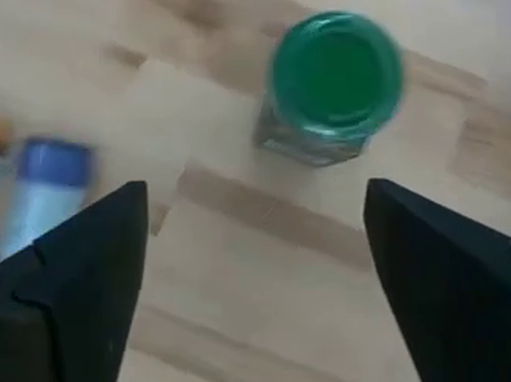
Query: fingers -> the green-lidded jar: lateral, vertical, depth?
A. left 27 millimeters, up 12 millimeters, forward 62 millimeters
B. right 27 millimeters, up 12 millimeters, forward 62 millimeters
Result: B.
